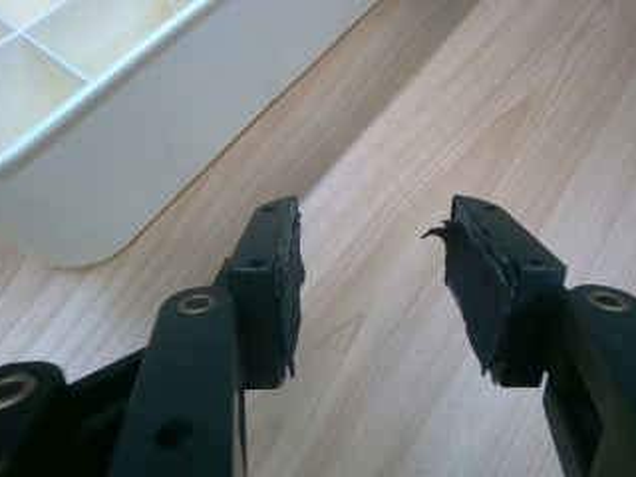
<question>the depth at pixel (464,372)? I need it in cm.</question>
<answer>16.0 cm</answer>
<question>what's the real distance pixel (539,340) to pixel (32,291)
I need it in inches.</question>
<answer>6.8 in</answer>
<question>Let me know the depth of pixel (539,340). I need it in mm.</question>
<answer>79 mm</answer>
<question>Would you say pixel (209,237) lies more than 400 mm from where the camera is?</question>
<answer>no</answer>
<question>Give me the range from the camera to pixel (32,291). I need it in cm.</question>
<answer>16.8 cm</answer>
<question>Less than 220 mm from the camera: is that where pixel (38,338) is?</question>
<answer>yes</answer>
